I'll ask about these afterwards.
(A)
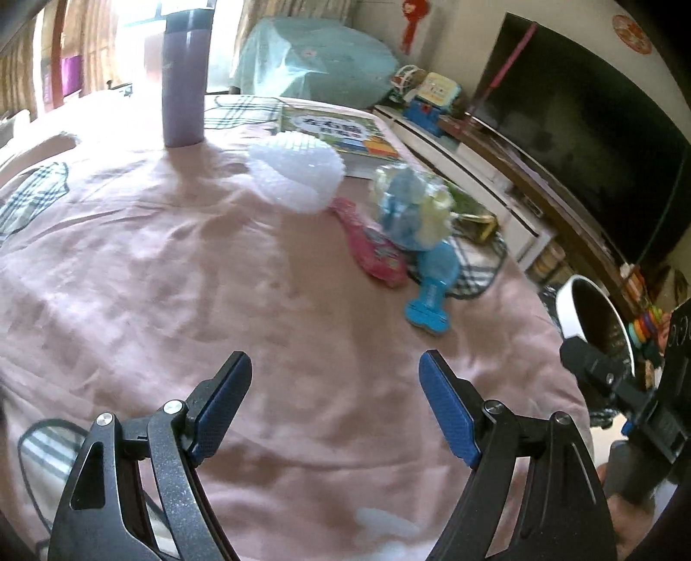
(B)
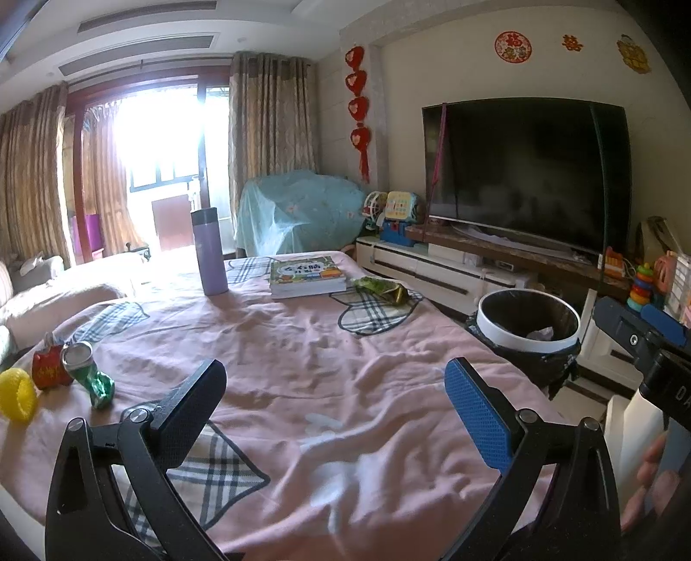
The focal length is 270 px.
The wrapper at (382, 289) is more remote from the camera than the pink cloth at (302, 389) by 0.216 meters.
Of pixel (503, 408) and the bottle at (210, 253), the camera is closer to pixel (503, 408).
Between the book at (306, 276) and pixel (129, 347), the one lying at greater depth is the book at (306, 276).
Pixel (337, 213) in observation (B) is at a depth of 1.886 meters.
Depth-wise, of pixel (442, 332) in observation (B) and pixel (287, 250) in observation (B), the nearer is pixel (442, 332) in observation (B).
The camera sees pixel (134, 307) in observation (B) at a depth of 0.495 meters.
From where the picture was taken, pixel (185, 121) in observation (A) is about 0.261 meters away.
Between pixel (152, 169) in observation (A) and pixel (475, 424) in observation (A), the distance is 0.349 meters.
